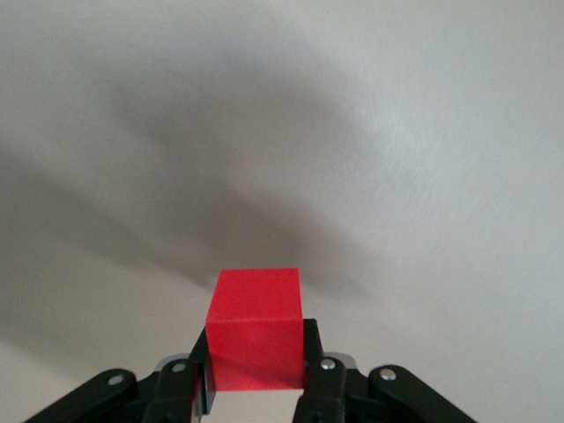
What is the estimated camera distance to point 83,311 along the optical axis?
0.213 meters

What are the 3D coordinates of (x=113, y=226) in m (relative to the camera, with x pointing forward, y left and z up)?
(0.195, 0.098, -0.008)

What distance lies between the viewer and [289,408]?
0.225m

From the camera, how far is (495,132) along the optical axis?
16.7cm

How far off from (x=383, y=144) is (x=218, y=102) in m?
0.086

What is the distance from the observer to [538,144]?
0.167 meters

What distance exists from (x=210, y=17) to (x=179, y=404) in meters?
0.160

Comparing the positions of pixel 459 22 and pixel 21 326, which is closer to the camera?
pixel 459 22

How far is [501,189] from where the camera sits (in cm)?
17.4

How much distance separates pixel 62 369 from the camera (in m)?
0.227

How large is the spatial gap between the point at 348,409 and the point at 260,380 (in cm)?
4.0

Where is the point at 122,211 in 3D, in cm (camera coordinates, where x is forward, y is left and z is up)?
(19.2, 9.1, 0.1)

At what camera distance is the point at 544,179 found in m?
0.171

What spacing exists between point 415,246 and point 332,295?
0.054 meters

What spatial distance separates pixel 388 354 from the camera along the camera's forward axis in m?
0.208

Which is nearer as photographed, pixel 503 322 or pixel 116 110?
pixel 116 110

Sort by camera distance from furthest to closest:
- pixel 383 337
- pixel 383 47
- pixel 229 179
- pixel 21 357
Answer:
pixel 21 357
pixel 383 337
pixel 229 179
pixel 383 47
